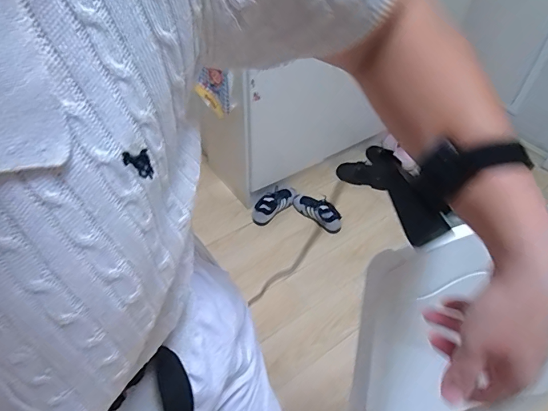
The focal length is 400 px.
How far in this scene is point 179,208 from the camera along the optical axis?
0.23 m

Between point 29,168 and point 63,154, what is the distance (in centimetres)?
1.3

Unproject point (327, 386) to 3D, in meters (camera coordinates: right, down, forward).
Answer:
(0.154, 0.521, 1.154)

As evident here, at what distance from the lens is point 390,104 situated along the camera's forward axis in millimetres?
297

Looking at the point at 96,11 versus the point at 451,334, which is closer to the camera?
the point at 96,11

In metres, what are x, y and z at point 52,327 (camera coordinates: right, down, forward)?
(-0.094, 0.052, 0.170)

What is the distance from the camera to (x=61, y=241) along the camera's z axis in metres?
0.16

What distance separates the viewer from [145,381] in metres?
0.33

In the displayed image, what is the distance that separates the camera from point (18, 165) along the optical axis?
0.477 ft

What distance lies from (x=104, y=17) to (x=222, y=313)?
33.4cm

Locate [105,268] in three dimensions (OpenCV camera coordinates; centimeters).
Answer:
(-7.3, 2.7, 17.4)

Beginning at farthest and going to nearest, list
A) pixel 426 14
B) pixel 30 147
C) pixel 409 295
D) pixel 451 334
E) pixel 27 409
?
pixel 409 295
pixel 451 334
pixel 426 14
pixel 27 409
pixel 30 147

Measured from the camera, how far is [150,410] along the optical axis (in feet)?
1.08

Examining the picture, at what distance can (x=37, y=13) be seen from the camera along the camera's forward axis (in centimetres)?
13.7

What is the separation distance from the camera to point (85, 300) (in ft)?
0.57

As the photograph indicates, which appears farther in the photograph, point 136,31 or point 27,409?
point 27,409

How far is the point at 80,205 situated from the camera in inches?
6.37

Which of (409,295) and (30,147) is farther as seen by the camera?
(409,295)

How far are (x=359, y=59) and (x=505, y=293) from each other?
18.9 cm

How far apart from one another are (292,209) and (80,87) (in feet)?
4.84

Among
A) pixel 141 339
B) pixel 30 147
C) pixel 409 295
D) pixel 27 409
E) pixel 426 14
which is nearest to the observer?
pixel 30 147

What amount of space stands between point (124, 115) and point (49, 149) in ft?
0.10

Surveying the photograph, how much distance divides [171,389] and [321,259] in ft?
3.90
